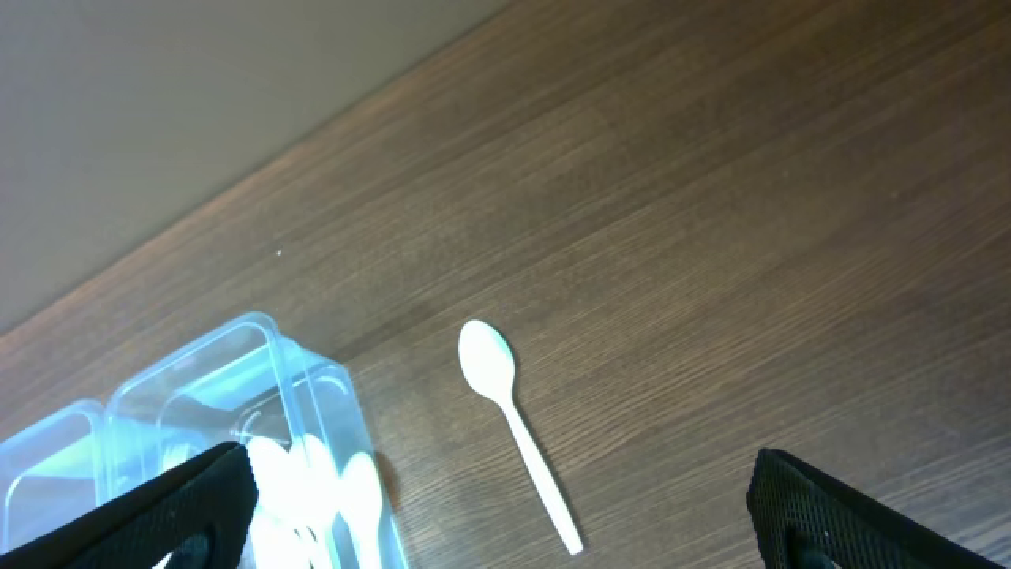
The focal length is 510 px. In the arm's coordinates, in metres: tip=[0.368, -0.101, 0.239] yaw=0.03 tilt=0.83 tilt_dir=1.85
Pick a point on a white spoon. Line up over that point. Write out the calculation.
White spoon: at (359, 479)
Spot straight below the gripper: (604, 477)
Gap right in the picture ≈ -0.169 m
Gap up in the picture ≈ -0.003 m
Picture right, in the arm's axes = (cos(yaw), sin(yaw)) = (cos(0.03), sin(0.03)) = (1.000, 0.030)
Picture up, in the arm's axes = (-sin(yaw), cos(yaw)) = (-0.030, 1.000)
Move = gap right × picture right + gap up × picture up = -0.169 × (1.000, 0.030) + (-0.003) × (-0.030, 1.000) = (-0.169, -0.008) m
Goal = tip + move = (0.368, -0.101) + (-0.169, -0.008) = (0.199, -0.109) m
Distance to move = √((-0.169)² + (-0.008)²) = 0.169 m
Lined up to begin with (within 0.02 m)? 0.169 ≥ 0.02, so no
